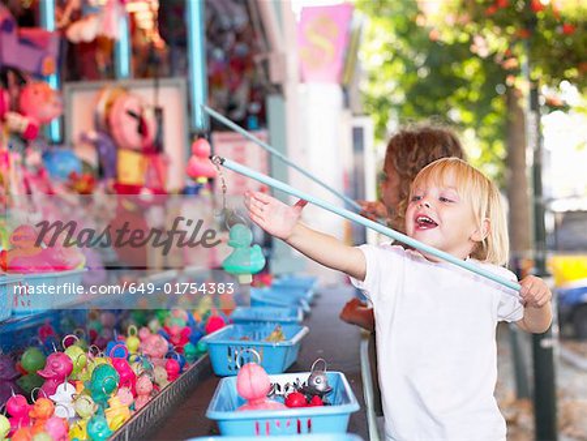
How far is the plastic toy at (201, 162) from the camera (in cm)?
341.0
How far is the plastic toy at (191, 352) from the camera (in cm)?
296.4
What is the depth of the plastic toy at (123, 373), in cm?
245.7
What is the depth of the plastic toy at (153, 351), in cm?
289.1
